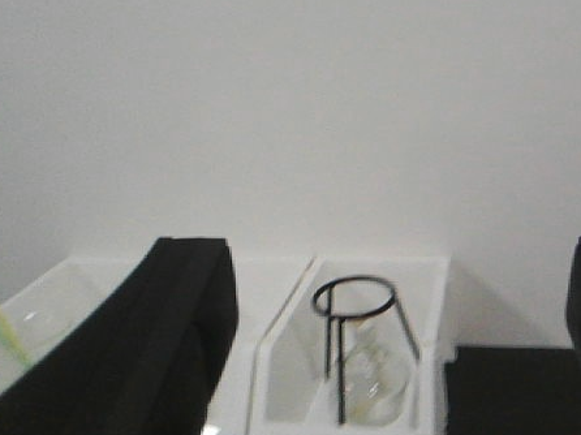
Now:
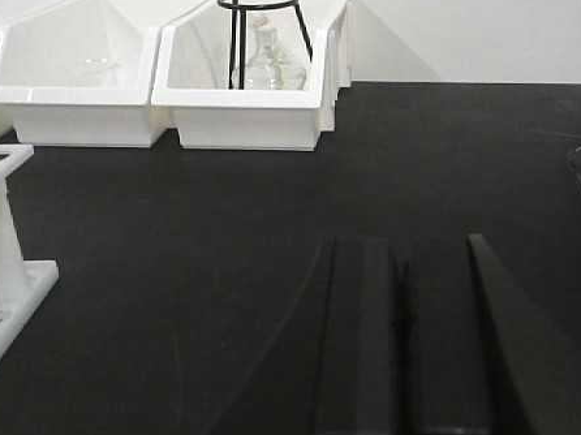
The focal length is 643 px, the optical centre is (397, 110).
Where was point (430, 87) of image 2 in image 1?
[542, 357]
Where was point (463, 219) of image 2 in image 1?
out of view
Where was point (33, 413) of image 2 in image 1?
out of view
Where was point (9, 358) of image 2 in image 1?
out of view
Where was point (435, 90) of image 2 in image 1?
[549, 363]
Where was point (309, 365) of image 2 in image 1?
on the gripper
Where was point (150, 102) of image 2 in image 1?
out of view
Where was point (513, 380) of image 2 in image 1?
on the gripper
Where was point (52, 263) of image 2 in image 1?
out of view
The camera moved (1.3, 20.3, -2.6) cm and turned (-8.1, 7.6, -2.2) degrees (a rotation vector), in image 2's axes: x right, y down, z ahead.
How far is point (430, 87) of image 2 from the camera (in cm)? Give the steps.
In image 1: (542, 357)
Lens distortion: small
With the camera's turn undone = (542, 357) rotated by (8.1, -7.6, 2.2) degrees = (443, 257)
Disparity in y = 257 − 87 = 170 px
Pixels from centre = 257 − 110 = 147 px
Depth = (focal length × move down − pixels from centre × move ahead) / disparity = (643 × 20.3 − 147 × (-2.6)) / 170 = (13052.9 − (-382.2)) / 170 = 13435.1 / 170 = 79.0 cm
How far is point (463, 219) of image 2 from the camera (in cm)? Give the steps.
In image 1: out of view, so can't triangulate
Estimated depth ≈ 50.6 cm
